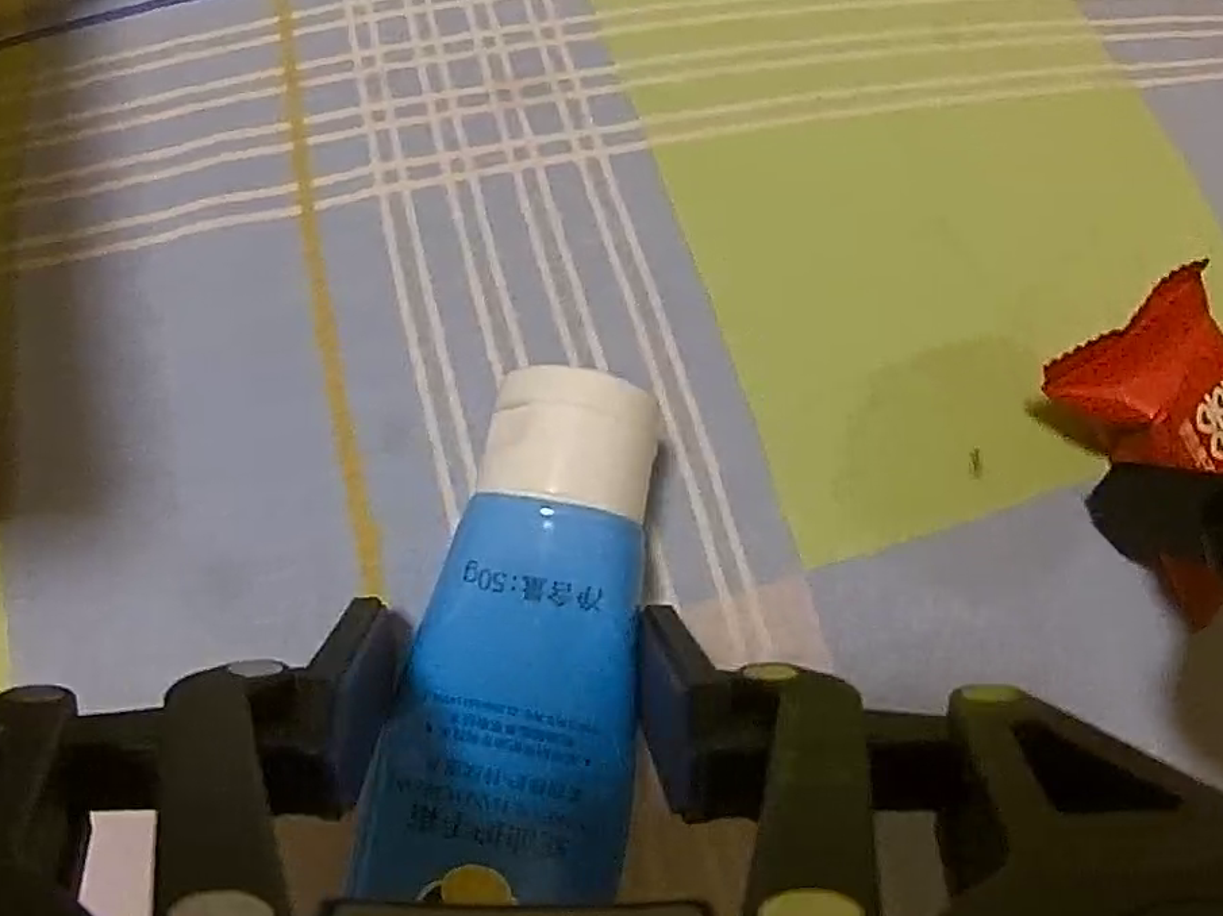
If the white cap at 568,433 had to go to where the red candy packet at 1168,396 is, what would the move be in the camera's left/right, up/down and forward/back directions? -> 12 cm to the right; 0 cm up; 1 cm forward.
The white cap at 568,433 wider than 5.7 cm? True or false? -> False.
